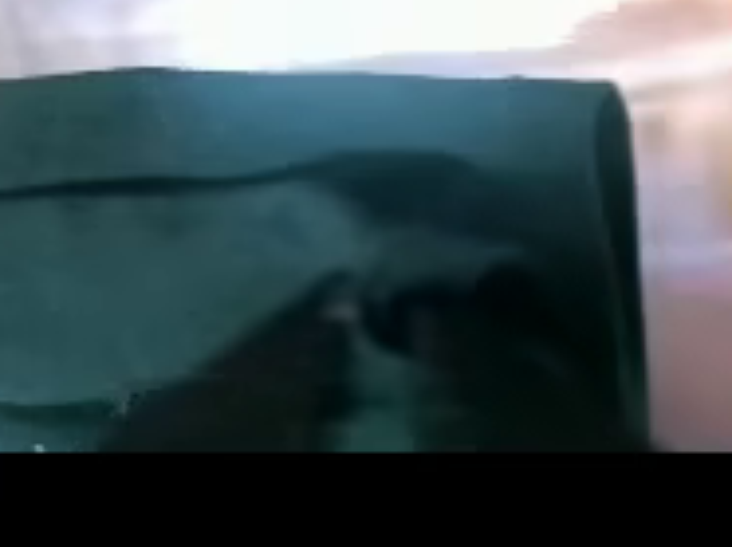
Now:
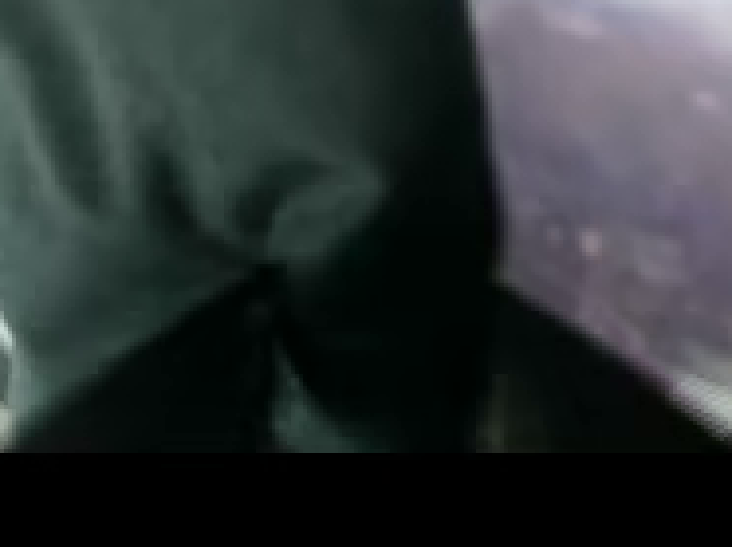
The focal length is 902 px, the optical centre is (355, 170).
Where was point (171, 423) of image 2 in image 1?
on the gripper
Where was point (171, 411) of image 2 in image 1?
on the gripper
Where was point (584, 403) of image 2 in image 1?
on the gripper
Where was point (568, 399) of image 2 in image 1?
on the gripper
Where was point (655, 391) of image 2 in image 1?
on the gripper
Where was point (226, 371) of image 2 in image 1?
on the gripper
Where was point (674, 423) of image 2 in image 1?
on the gripper
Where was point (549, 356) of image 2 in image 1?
on the gripper
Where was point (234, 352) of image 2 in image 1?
on the gripper
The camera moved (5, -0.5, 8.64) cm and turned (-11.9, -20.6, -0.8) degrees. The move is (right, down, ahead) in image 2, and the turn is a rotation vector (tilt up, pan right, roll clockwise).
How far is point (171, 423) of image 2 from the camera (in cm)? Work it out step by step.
Same point in image 1: it moves with the camera, so can't triangulate
Estimated depth ≈ 10.4 cm
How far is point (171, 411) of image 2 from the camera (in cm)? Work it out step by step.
Same point in image 1: it moves with the camera, so can't triangulate
Estimated depth ≈ 10.7 cm
